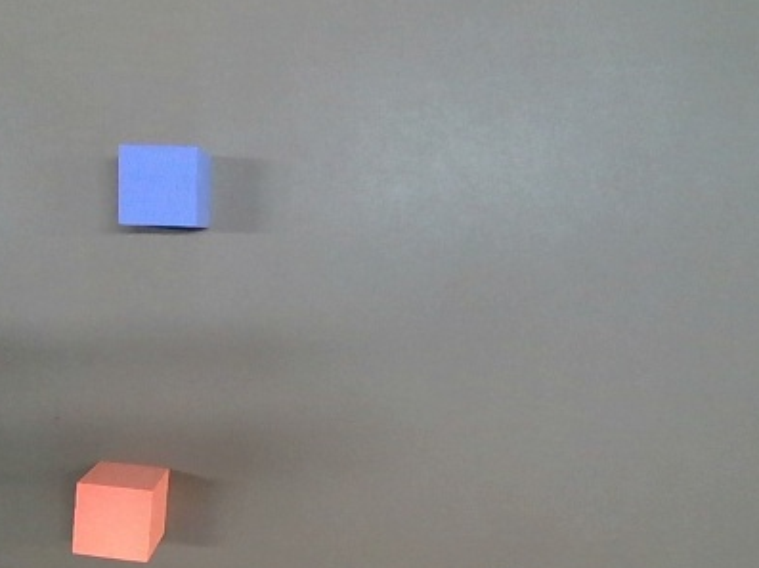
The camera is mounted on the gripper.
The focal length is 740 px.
Query: How wide is the orange block at column 121, row 498 from the gripper's point of view?
Result: Approx. 74 millimeters
